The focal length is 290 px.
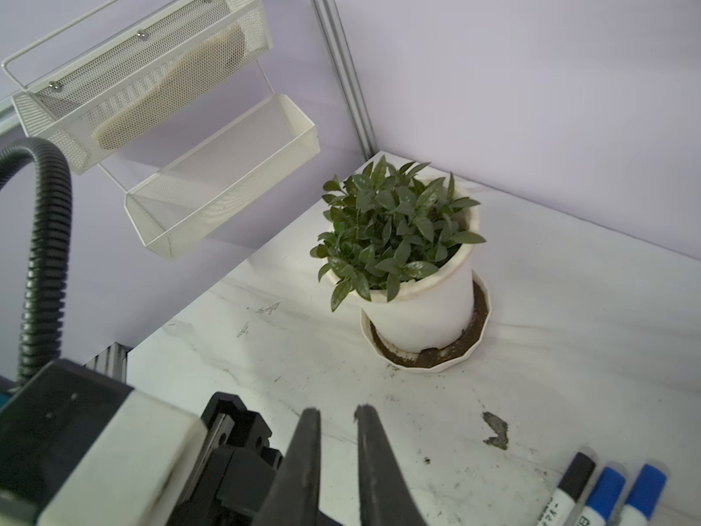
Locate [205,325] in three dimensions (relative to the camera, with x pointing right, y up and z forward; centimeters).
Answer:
(-28.1, -11.1, 55.7)

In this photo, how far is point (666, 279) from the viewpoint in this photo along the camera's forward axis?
0.322 metres

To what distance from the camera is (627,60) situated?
0.275 meters

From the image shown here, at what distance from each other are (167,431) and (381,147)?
2.357 feet

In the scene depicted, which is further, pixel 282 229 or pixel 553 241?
pixel 282 229

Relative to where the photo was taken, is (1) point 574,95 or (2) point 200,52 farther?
(2) point 200,52

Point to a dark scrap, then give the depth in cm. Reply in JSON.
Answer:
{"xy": [497, 428], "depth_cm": 29.8}

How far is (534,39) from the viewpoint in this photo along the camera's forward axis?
1.062ft

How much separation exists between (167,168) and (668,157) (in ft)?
2.212

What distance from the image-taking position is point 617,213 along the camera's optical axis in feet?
1.202

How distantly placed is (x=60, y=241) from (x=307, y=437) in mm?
90

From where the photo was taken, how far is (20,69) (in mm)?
374

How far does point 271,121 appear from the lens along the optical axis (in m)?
0.556

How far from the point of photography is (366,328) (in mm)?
401

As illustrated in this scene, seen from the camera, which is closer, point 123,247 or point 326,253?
point 326,253

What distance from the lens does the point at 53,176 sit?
0.285 feet

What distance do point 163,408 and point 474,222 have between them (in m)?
0.260

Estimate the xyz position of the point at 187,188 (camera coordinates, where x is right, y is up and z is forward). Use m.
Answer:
(-0.304, 0.129, 0.528)
